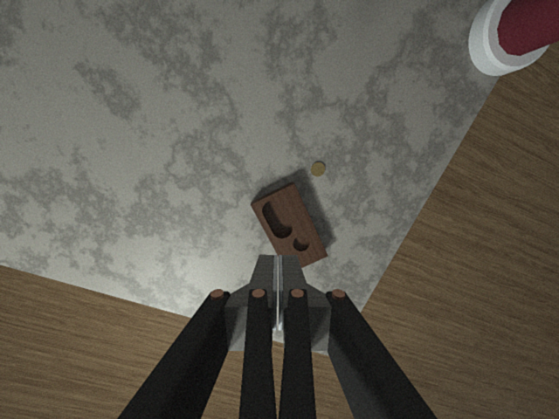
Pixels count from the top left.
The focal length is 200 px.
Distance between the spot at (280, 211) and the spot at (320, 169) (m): 0.079
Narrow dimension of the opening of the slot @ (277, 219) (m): 0.029
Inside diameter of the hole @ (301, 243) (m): 0.024
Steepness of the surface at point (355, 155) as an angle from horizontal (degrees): 0
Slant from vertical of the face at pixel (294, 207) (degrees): 90
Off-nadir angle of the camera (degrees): 15
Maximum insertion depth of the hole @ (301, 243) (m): 0.008
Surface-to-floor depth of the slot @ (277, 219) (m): 0.014
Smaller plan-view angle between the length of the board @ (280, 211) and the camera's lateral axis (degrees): 64
